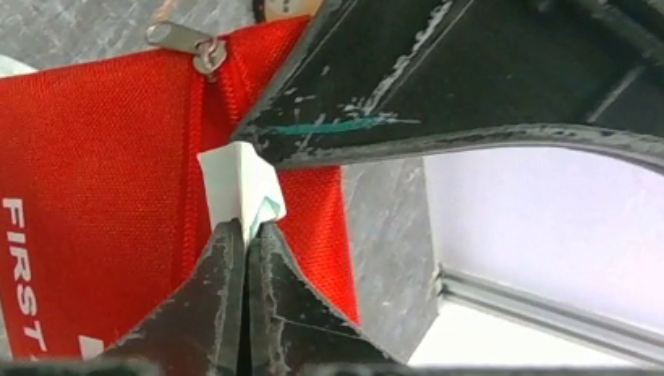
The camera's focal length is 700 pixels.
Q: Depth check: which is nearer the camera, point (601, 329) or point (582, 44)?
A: point (582, 44)
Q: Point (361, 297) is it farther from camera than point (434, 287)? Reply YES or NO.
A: NO
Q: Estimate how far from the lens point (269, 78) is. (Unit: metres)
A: 0.178 m
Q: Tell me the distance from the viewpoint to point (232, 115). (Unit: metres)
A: 0.179 m
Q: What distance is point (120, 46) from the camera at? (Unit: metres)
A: 0.384 m
